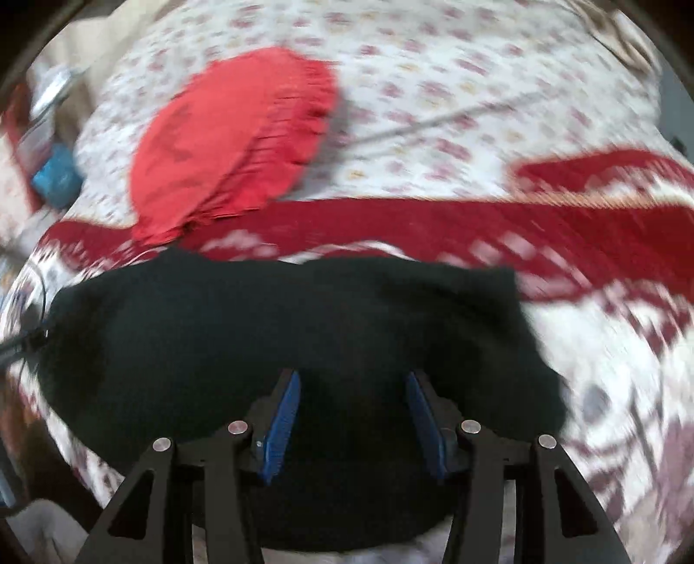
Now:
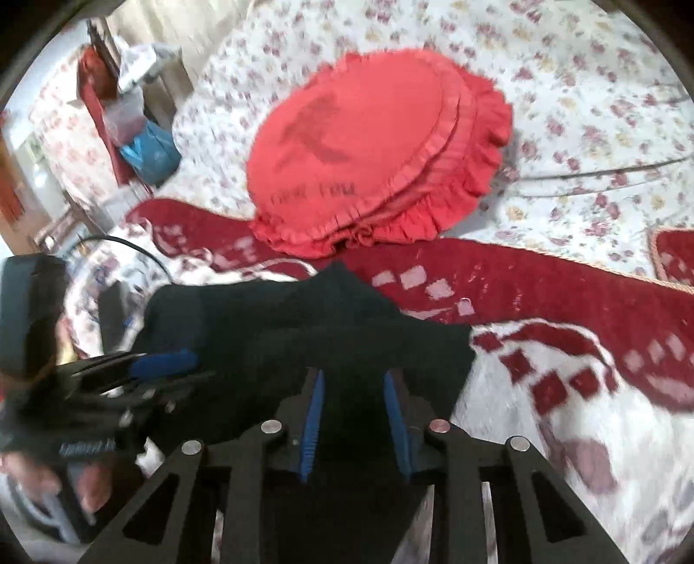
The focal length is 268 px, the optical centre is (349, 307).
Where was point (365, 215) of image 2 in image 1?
[206, 200]
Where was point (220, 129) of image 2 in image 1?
[113, 147]
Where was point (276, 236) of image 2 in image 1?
[147, 234]
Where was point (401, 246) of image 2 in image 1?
[233, 218]
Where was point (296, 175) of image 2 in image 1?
[158, 178]
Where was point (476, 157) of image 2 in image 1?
[299, 131]
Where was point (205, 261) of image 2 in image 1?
[98, 268]
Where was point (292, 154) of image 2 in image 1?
[155, 160]
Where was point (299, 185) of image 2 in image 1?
[160, 185]
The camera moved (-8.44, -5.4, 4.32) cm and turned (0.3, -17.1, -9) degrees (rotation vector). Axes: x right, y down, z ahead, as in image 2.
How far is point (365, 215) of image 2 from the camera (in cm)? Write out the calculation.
Match in image 1: (206, 200)
Lens distortion: too large to triangulate
Depth ≈ 28.4 cm
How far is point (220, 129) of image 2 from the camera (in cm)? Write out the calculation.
Match in image 1: (113, 147)
Lens distortion: too large to triangulate
Depth ≈ 52.8 cm
